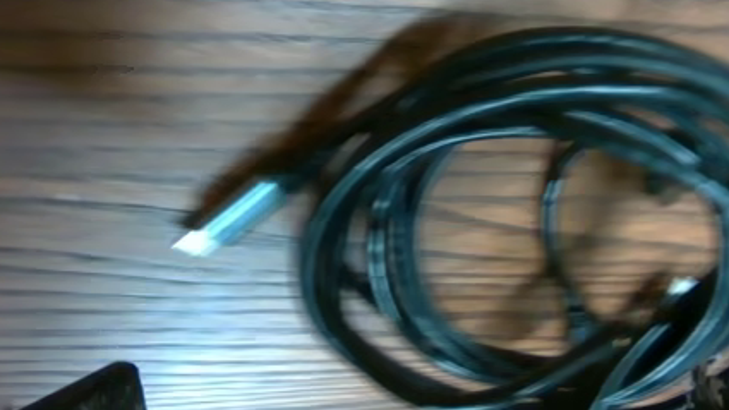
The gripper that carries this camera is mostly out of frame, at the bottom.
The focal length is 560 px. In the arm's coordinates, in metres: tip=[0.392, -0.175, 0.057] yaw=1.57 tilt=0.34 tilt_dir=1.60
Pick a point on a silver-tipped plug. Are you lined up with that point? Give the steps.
Silver-tipped plug: pixel (258, 199)
Spot straight below the gripper: (346, 242)
Error right in the picture ≈ -0.021 m
Error up in the picture ≈ 0.012 m
Picture right, in the arm's axes = (cos(yaw), sin(yaw)) = (cos(1.57), sin(1.57)) = (0.001, 1.000)
Picture up, in the arm's axes = (-sin(yaw), cos(yaw)) = (-1.000, 0.001)
Move = error right × picture right + error up × picture up = -0.021 × (0.001, 1.000) + 0.012 × (-1.000, 0.001) = (-0.012, -0.021) m
Target = tip + move = (0.392, -0.175) + (-0.012, -0.021) = (0.380, -0.196) m
Distance to move = √((-0.012)² + (-0.021)²) = 0.024 m
Lined up (within 0.02 m)? 0.024 ≥ 0.02, so no
